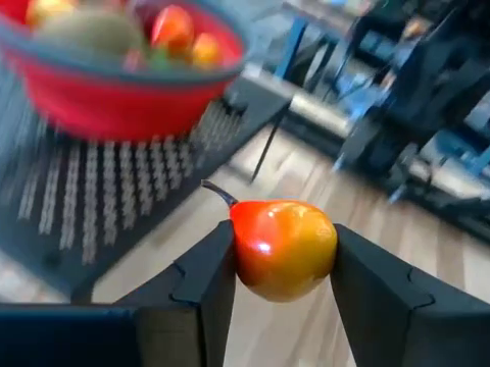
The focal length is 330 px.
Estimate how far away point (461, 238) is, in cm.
53.0
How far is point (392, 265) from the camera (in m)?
0.07
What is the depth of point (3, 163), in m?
0.21
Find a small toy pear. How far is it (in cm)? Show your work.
Location: (283, 248)
Endpoints: (252, 290), (273, 200)
Size in the image = sqrt((273 - 252)^2 + (290 - 200)^2) = 92 px
Physical size: about 2.5 cm
Distance = focal length * physical size / size in the image = 330 * 2.5 / 92 = 9.0 cm
